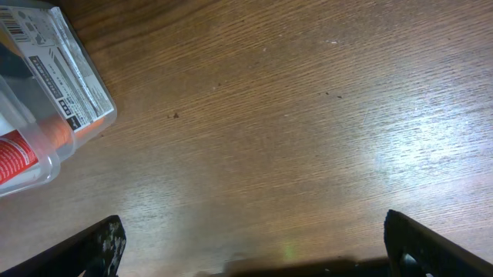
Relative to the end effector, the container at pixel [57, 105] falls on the left.
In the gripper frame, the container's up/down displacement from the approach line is eighteen millimetres up.
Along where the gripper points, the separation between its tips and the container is one hundred millimetres.
